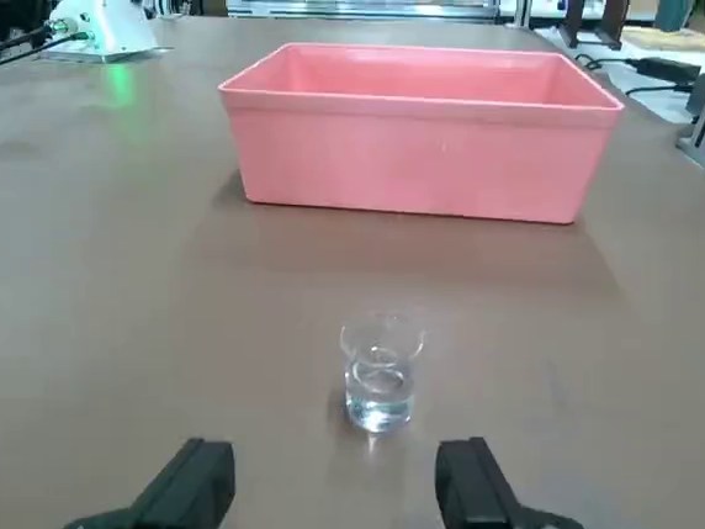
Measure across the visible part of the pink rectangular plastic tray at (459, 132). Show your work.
Physical size: about 29.9 cm
Edge pixels: (230, 115), (606, 141)
Apparent size = sqrt((606 - 230)^2 + (141 - 115)^2) = 377 px
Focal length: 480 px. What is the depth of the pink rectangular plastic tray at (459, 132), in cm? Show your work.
Distance from the camera = focal length * physical size / apparent size = 480 * 29.9 / 377 = 38.1 cm
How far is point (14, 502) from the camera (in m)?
0.20
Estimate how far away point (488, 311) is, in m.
0.32
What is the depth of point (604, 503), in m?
0.21
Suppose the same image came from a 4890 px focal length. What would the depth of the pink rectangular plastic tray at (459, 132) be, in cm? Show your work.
Distance from the camera = focal length * physical size / apparent size = 4890 * 29.9 / 377 = 387.8 cm
